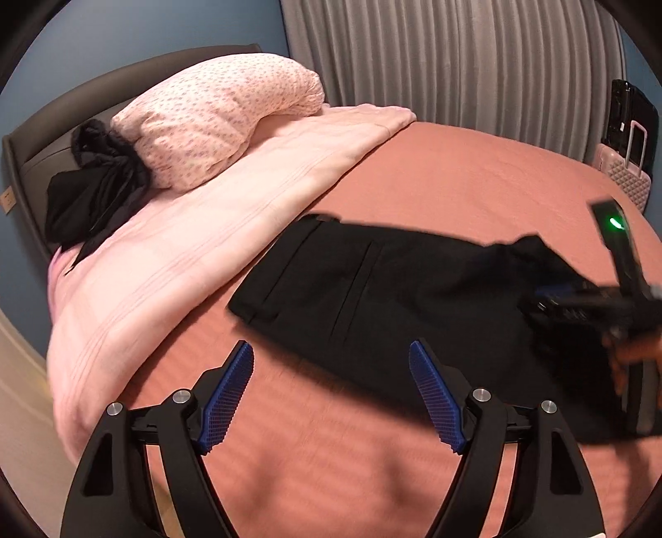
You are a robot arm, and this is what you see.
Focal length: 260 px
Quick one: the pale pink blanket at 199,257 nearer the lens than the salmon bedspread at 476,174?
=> yep
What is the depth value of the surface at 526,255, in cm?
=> 26.5 cm
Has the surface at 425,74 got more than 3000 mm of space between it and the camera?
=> nope
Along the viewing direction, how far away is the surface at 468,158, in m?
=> 0.597 m
